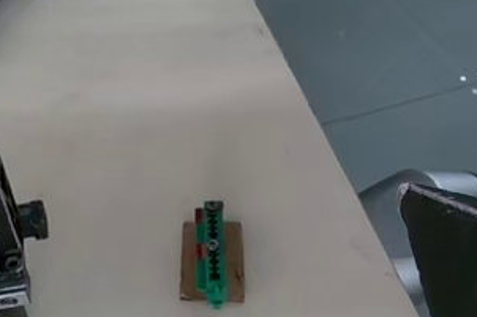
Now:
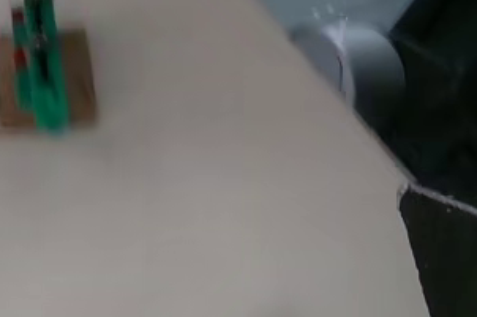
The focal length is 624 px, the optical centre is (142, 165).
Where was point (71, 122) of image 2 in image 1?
[229, 302]
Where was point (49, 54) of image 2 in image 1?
[219, 253]
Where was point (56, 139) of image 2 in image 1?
[217, 314]
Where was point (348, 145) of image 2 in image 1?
out of view
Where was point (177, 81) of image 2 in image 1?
[300, 279]
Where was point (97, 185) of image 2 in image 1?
out of view
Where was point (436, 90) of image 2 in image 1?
out of view
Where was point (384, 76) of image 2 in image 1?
out of view
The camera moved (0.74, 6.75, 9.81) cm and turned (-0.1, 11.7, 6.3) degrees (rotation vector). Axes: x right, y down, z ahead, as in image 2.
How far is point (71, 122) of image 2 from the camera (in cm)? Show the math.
Match in image 1: (229, 302)
Lens distortion: small
With the camera's turn undone = (229, 302) rotated by (0.1, -11.7, -6.3) degrees = (116, 296)
Disparity in y = 296 - 122 = 174 px
Pixels from centre = 296 - 165 = 131 px
Depth = (focal length × move down - pixels from centre × move ahead) / disparity = (624 × 6.75 - 131 × 9.81) / 174 = (4212 - 1285.11) / 174 = 2926.89 / 174 = 16.8 cm
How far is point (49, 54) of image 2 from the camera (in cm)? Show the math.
Match in image 1: (219, 253)
Lens distortion: small
With the camera's turn undone = (219, 253) rotated by (0.1, -11.7, -6.3) degrees = (100, 249)
Disparity in y = 249 - 54 = 195 px
Pixels from centre = 249 - 165 = 84 px
Depth = (focal length × move down - pixels from centre × move ahead) / disparity = (624 × 6.75 - 84 × 9.81) / 195 = (4212 - 824.04) / 195 = 3387.96 / 195 = 17.4 cm
